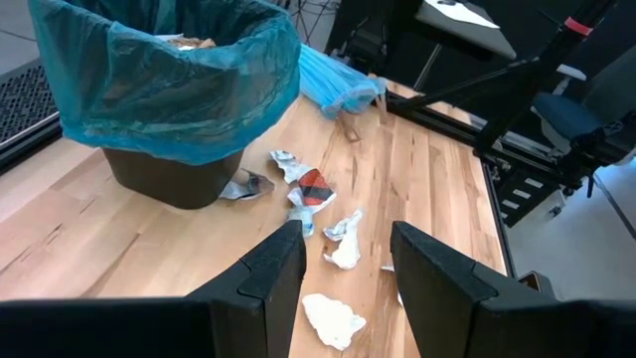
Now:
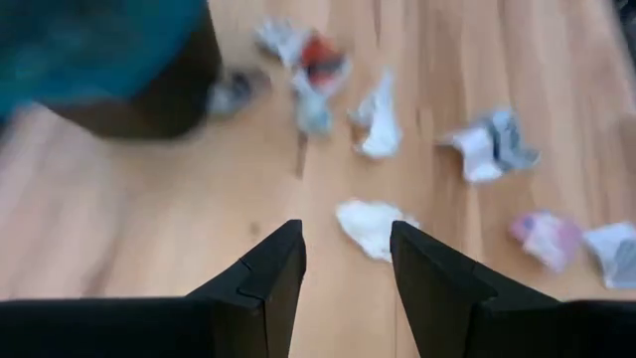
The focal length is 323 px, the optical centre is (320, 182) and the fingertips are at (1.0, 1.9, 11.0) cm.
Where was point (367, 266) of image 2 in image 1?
[319, 350]
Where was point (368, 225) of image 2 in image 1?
[327, 315]
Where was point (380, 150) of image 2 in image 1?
[343, 261]
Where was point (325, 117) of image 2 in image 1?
[310, 226]
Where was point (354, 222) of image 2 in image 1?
[317, 310]
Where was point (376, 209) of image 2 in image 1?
[335, 303]
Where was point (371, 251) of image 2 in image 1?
[325, 337]
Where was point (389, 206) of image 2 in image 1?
[344, 305]
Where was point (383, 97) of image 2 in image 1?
[351, 225]
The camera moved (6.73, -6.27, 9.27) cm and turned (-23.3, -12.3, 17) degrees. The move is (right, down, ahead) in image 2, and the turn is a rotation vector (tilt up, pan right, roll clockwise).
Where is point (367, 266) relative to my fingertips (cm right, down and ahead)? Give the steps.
Match in image 1: (319, 350)
Lens distortion: small
Corrected for the turn = (319, 350) rotated by (23.3, 12.3, -17) degrees = (413, 194)
Shift in y = 194 - 266 = -72 px
Pixels from centre = 194 - 182 = 12 px
Depth = (focal length × move down - pixels from centre × move ahead) / shift = (323 × (-6.27) - 12 × 9.27) / (-72) = (-2025.21 - 111.24) / (-72) = -2136.45 / (-72) = 29.7 cm
Right of the camera = (x - centre x) × depth / focal length = (367 - 320) × 29.7 / 323 = 4.3 cm
Down from the camera = (y - centre y) × depth / focal length = (266 - 182) × 29.7 / 323 = 7.7 cm
From the fingertips = (right, down, depth) - fingertips = (4.3, 7.7, 29.7) - (1.0, 1.9, 11.0) = (3.3, 5.8, 18.7) cm
Between the fingers? no
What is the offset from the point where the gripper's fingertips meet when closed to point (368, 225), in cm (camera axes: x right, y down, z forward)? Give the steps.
Match in image 1: (327, 315)
Lens distortion: small
Corrected for the turn = (327, 315) rotated by (23.3, 12.3, -17) degrees = (413, 163)
Shift in y = 163 - 225 = -62 px
Pixels from centre = 163 - 182 = -19 px
Depth = (focal length × move down - pixels from centre × move ahead) / shift = (323 × (-6.27) - (-19) × 9.27) / (-62) = (-2025.21 - (-176.13)) / (-62) = -1849.08 / (-62) = 29.8 cm
Right of the camera = (x - centre x) × depth / focal length = (368 - 320) × 29.8 / 323 = 4.4 cm
Down from the camera = (y - centre y) × depth / focal length = (225 - 182) × 29.8 / 323 = 4.0 cm
From the fingertips = (right, down, depth) - fingertips = (4.4, 4.0, 29.8) - (1.0, 1.9, 11.0) = (3.4, 2.1, 18.8) cm
Between the fingers? no
